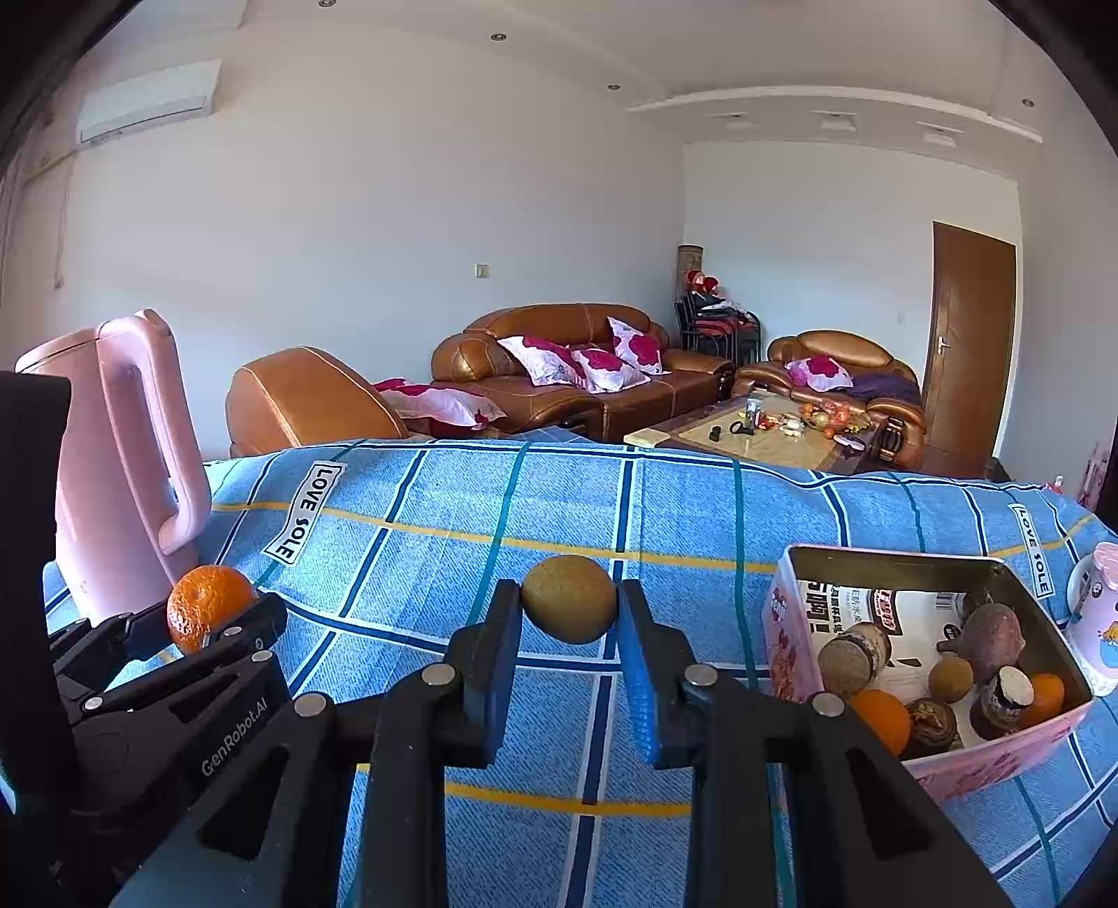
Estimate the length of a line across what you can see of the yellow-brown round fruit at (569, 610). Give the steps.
Physical span ≈ 2.4 cm
Endpoints: (569, 555), (569, 642)
Apparent span = 642 - 555 = 87 px
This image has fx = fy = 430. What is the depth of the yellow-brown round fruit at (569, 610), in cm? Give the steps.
Distance from the camera = focal length · physical span / apparent span = 430 · 2.4 / 87 = 11.9 cm
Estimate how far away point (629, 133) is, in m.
2.946
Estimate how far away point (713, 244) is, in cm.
377.5
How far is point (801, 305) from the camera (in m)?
3.401
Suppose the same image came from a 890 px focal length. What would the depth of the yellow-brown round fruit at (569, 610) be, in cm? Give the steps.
Distance from the camera = focal length · physical span / apparent span = 890 · 2.4 / 87 = 24.6 cm
